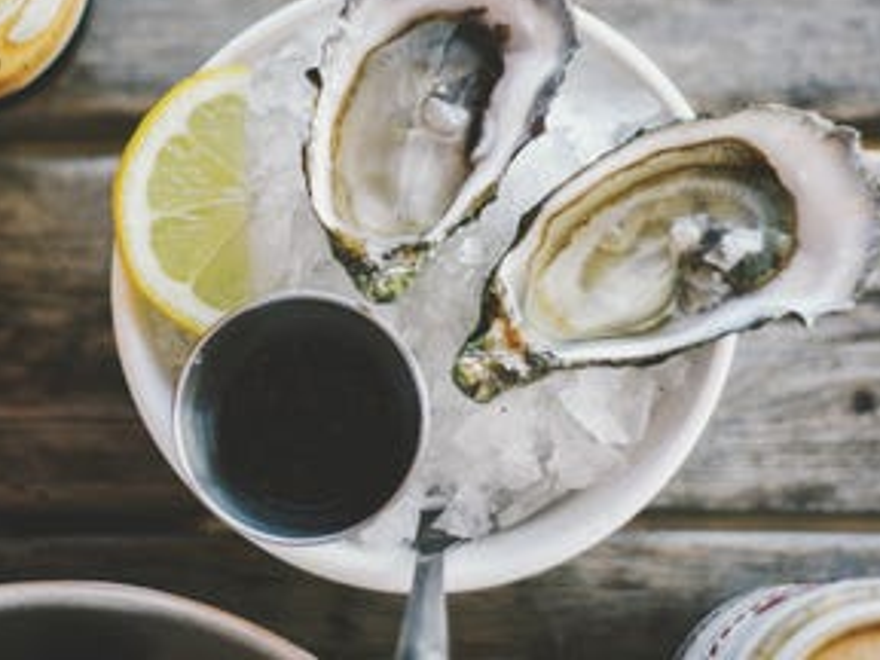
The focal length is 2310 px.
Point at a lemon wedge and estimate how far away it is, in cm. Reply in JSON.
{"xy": [187, 200], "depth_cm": 55.0}
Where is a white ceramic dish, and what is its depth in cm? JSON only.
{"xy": [551, 520], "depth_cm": 53.6}
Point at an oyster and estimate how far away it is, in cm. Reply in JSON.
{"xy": [682, 245], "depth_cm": 54.3}
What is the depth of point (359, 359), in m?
0.528
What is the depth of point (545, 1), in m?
0.536
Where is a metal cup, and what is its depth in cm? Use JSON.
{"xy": [300, 417], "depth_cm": 53.7}
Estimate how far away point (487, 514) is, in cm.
53.8
